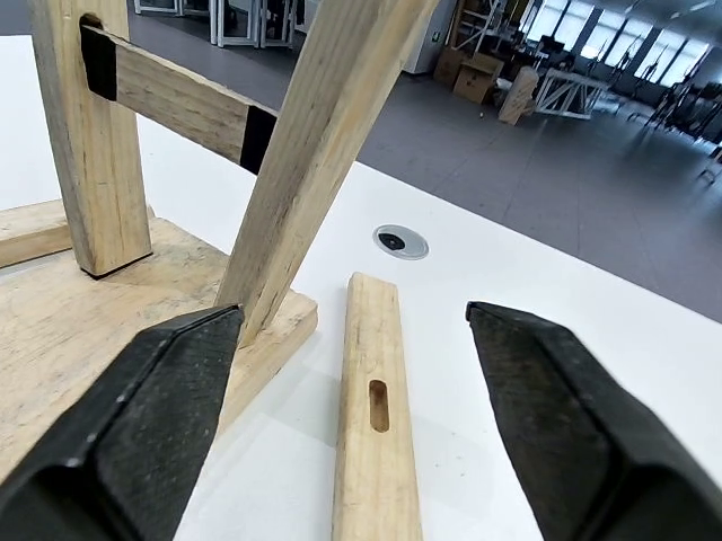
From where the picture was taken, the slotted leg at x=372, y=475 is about 0.152 meters away.
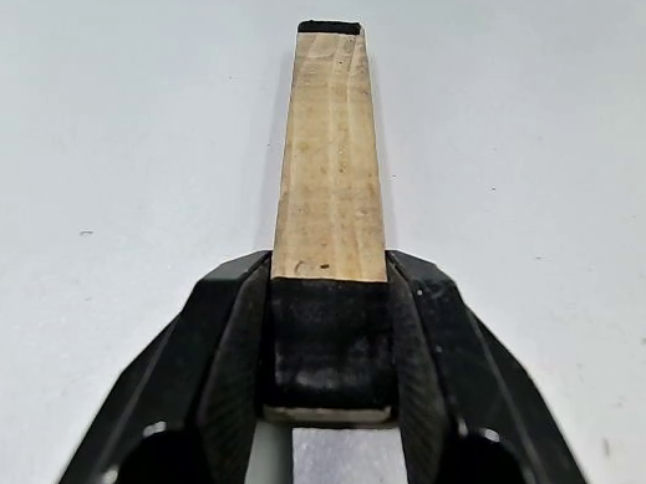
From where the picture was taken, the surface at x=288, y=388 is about 0.078 meters away.
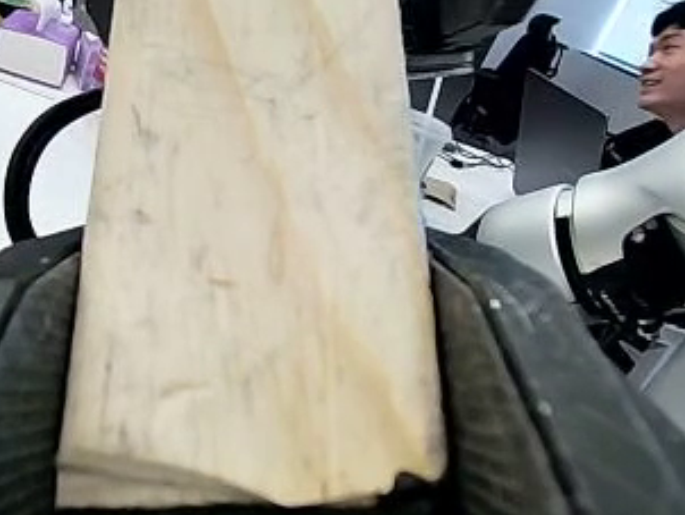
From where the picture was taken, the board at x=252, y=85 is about 0.084 meters away.
